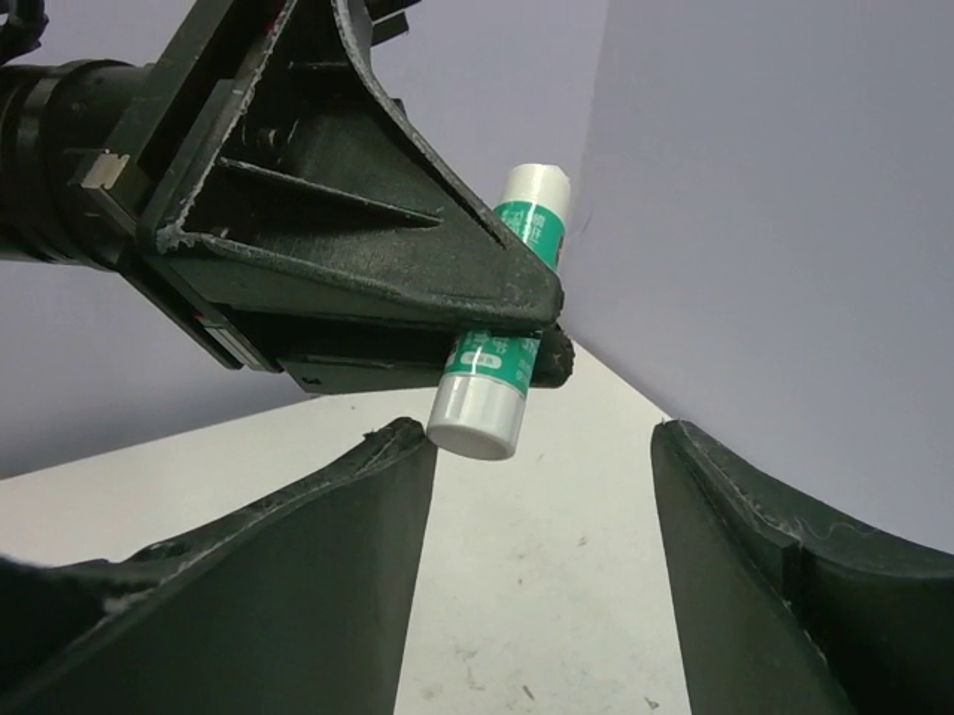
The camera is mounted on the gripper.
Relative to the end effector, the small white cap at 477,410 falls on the left.
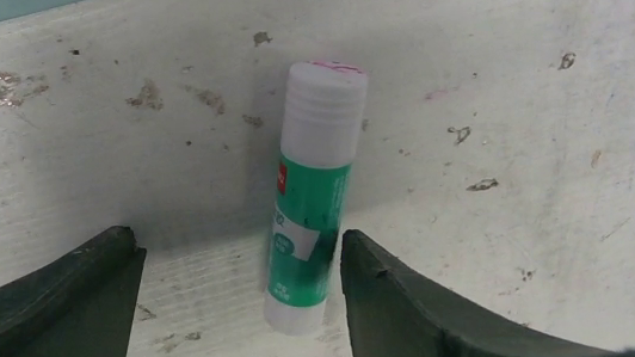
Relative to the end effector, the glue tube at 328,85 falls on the right.
